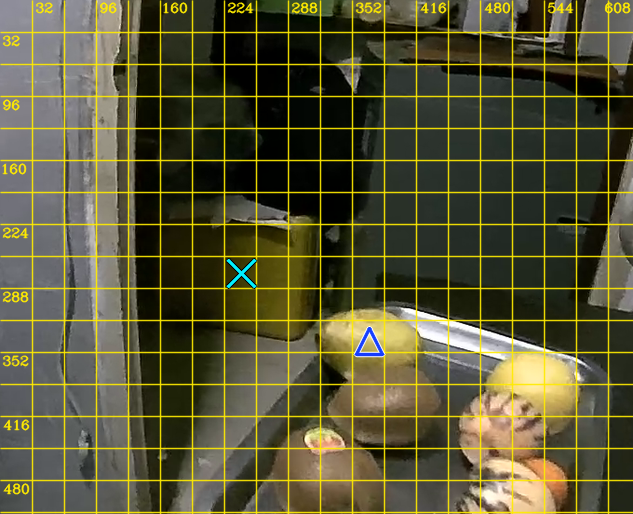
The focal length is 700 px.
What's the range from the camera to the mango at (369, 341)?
Approx. 44.0 cm.

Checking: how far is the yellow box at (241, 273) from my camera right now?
Approx. 187.3 cm.

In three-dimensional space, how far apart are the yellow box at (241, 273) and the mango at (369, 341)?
Approx. 145.2 cm.

